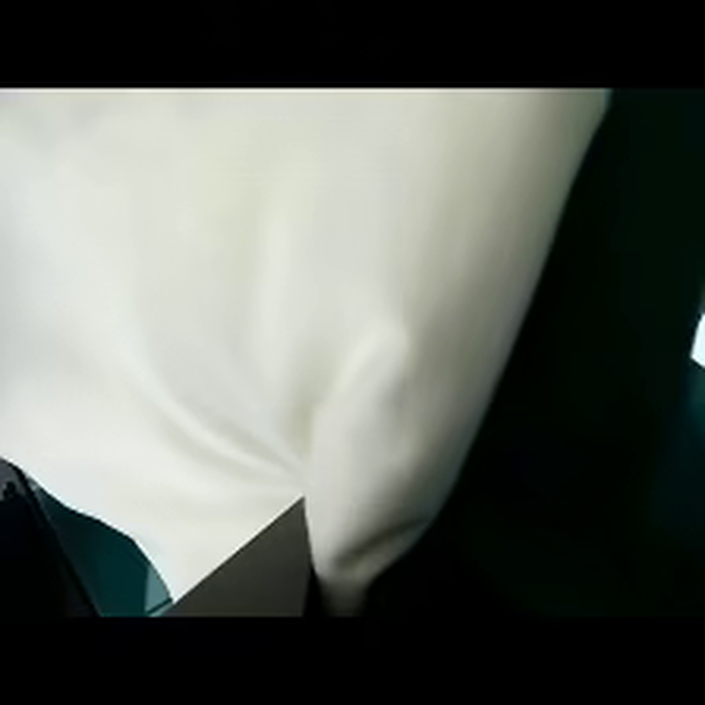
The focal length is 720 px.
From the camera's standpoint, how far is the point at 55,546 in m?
0.53

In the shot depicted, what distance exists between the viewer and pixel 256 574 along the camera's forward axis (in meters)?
0.12

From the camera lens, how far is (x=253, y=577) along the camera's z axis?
0.379 feet
